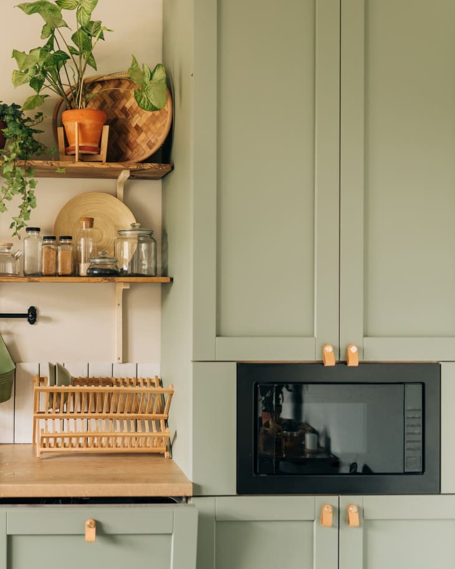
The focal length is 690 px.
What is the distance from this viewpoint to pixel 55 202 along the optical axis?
8.06ft

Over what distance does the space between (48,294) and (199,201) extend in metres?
0.85

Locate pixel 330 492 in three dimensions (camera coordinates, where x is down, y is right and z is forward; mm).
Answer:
(574, 283, 1896)

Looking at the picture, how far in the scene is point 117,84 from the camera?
239 centimetres

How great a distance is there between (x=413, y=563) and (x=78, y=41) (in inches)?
74.2

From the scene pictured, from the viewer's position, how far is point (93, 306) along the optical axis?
2.48m

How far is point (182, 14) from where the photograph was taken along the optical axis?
205 cm

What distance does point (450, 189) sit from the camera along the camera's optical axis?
1.97m

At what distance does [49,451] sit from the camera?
84.3 inches

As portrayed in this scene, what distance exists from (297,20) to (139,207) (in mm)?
905

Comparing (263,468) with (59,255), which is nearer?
(263,468)

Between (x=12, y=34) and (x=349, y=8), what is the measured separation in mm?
1211

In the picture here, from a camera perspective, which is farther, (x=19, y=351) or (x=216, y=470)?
(x=19, y=351)

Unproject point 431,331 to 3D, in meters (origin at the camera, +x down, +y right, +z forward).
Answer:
(0.13, 0.58, 1.96)

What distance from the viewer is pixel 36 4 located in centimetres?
212

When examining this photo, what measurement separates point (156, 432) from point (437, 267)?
1017 millimetres

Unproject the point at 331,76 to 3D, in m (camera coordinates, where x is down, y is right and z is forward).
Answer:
(-0.58, 0.29, 1.92)

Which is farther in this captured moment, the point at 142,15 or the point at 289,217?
the point at 142,15

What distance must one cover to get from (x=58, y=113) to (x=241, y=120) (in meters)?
0.81

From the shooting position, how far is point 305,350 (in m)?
1.90

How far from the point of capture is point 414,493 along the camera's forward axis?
75.5 inches
